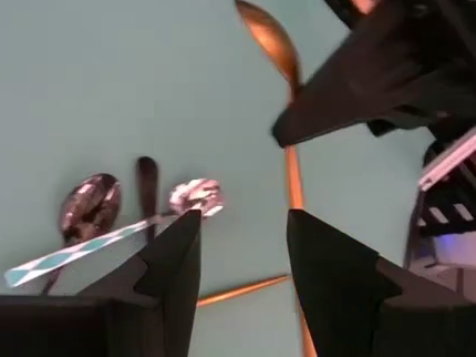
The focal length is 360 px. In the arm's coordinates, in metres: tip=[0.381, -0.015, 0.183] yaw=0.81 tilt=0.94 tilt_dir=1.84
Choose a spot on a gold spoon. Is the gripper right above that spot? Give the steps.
Gold spoon: at (267, 30)
Spot straight below the gripper: (67, 278)
Offset right in the image: about 0.021 m
Offset up in the image: about 0.090 m
Image right, in the arm's axes = (cos(yaw), sin(yaw)) = (cos(0.81), sin(0.81)) = (0.689, 0.724)
Image up, in the arm's axes = (-sin(yaw), cos(yaw)) = (-0.724, 0.689)
Move = offset right * image right + offset up * image up = 0.021 * (0.689, 0.724) + 0.090 * (-0.724, 0.689) = (-0.051, 0.077) m
Target = tip + move = (0.381, -0.015) + (-0.051, 0.077) = (0.330, 0.062) m
Distance to move = sqrt((-0.051)^2 + 0.077^2) = 0.092 m
Lined up (within 0.02 m)? 0.092 >= 0.02, so no
